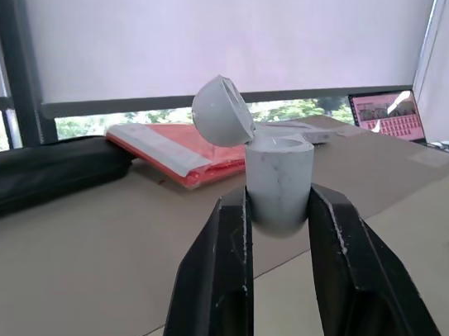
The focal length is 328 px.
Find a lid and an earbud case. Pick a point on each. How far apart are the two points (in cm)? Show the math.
Lid: at (221, 112), depth ≈ 9.2 cm
Earbud case: at (277, 177), depth ≈ 8.9 cm
Difference in the image plane ≈ 2.4 cm
Depth difference = 9.2 − 8.9 = 0.3 cm
Distance = √(difference in the image plane² + depth difference²) = √(2.4² + 0.3²) = 2.4 cm
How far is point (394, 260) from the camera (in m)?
0.07
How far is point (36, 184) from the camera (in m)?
0.33
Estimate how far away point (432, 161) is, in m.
0.60
